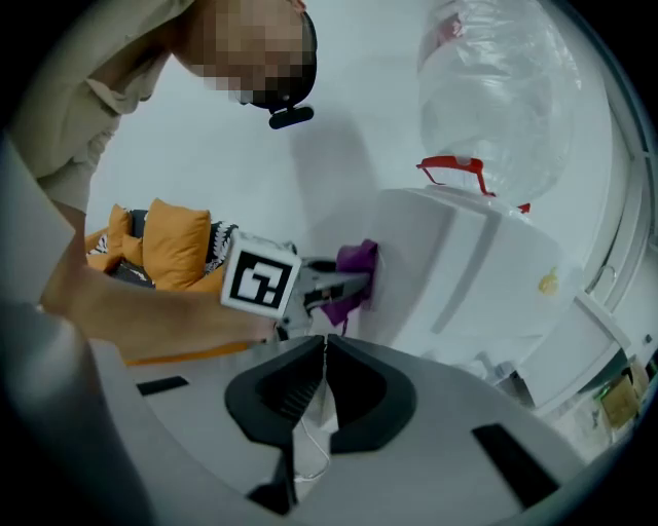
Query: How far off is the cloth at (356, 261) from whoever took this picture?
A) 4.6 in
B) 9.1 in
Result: B) 9.1 in
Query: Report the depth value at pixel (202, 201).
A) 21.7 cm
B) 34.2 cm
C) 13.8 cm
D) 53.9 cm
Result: D) 53.9 cm
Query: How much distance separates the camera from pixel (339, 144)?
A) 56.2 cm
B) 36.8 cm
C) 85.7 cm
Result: B) 36.8 cm
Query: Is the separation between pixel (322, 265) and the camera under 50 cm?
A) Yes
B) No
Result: A) Yes
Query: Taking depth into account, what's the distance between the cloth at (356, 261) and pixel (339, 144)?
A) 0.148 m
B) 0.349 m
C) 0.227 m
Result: B) 0.349 m
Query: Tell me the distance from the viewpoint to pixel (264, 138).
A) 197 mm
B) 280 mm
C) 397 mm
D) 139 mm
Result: C) 397 mm
